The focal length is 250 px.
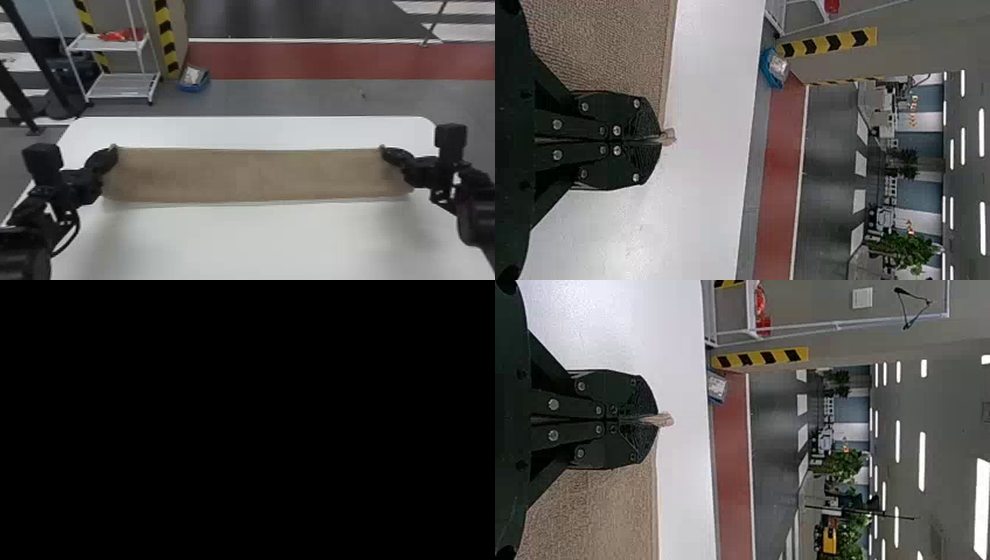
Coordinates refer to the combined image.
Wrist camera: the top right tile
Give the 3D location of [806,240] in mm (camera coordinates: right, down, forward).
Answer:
(740, 1263, 3125)

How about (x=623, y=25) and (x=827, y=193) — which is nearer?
(x=623, y=25)

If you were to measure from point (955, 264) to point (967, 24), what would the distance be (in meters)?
10.747

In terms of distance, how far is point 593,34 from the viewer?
0.596 ft

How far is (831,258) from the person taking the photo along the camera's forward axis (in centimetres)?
423.4

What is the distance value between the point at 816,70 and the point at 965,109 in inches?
349.46

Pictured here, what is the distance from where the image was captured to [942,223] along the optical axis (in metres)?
11.650

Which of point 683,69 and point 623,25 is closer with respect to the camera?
point 623,25

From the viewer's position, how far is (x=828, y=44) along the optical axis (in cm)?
199.3

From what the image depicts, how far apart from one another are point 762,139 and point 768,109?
28.1 cm

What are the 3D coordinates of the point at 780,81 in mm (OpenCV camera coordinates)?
(283, -471, 2105)

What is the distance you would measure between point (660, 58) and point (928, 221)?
1545.2 centimetres

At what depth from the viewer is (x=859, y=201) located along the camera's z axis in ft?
21.595

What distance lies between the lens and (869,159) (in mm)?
7874

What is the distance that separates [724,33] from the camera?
30.6 cm

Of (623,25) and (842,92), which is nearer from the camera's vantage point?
(623,25)

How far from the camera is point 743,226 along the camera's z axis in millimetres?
1885
